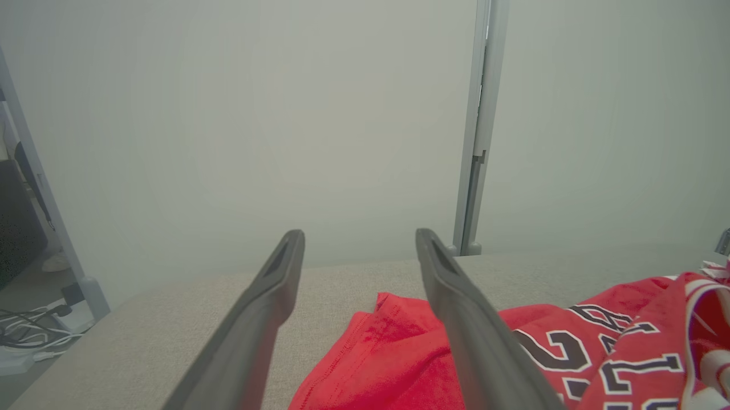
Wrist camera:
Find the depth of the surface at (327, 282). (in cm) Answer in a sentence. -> The camera sees the surface at (327, 282) at a depth of 42.7 centimetres.
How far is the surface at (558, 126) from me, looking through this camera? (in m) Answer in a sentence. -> From the viewpoint of this photo, the surface at (558, 126) is 0.711 metres away.
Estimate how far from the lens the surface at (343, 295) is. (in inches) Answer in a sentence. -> The surface at (343, 295) is at a depth of 15.3 inches.
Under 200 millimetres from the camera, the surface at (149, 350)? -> nope
